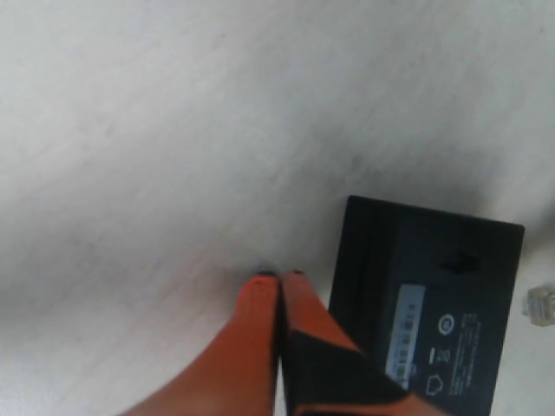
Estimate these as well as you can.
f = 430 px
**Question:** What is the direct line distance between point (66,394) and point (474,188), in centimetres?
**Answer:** roughly 14.1 centimetres

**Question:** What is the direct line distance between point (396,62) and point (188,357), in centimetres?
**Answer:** roughly 10.7 centimetres

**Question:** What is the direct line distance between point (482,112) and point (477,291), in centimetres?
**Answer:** roughly 6.4 centimetres

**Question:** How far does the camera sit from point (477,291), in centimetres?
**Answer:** roughly 12.5 centimetres

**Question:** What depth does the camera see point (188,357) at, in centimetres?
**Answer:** roughly 11.7 centimetres

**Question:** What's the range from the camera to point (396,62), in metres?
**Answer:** roughly 0.135 metres

